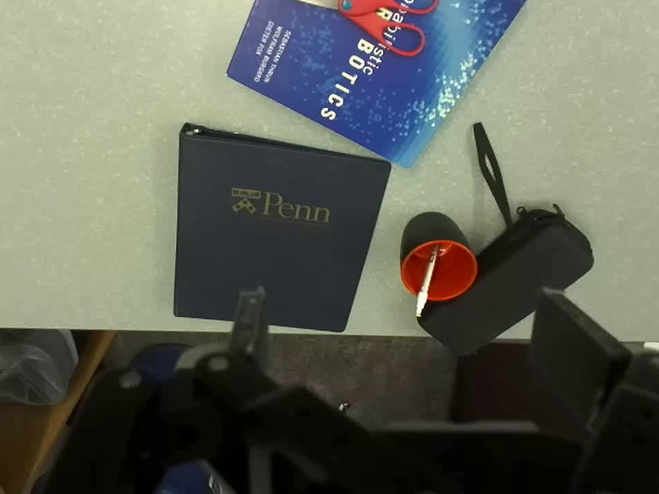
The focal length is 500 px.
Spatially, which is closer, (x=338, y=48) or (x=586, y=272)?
(x=338, y=48)

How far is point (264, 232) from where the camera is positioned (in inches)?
26.49

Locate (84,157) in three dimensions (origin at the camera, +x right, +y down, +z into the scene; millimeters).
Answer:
(-324, -118, 648)

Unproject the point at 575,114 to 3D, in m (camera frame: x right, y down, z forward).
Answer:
(0.279, -0.151, 0.591)

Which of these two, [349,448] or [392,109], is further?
[392,109]

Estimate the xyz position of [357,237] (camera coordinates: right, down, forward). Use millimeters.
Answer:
(38, -13, 686)

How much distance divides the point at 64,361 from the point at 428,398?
1.327m

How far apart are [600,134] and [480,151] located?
135 millimetres

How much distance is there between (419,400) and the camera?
2016mm

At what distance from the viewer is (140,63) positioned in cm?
57.7

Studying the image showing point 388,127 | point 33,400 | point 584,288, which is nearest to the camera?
point 388,127

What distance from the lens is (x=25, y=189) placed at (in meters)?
0.677

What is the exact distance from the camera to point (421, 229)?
631mm

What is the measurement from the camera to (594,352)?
132 mm

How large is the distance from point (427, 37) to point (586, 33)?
0.559ft

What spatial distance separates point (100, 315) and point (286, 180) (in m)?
0.412

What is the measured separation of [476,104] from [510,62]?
0.181 ft

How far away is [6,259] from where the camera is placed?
0.748 m

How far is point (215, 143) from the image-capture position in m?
0.599

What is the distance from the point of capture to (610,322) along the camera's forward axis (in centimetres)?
76.2

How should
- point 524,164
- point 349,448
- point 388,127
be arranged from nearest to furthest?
point 349,448
point 388,127
point 524,164

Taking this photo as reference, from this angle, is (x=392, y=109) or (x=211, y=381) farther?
(x=392, y=109)

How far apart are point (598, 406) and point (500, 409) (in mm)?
1700
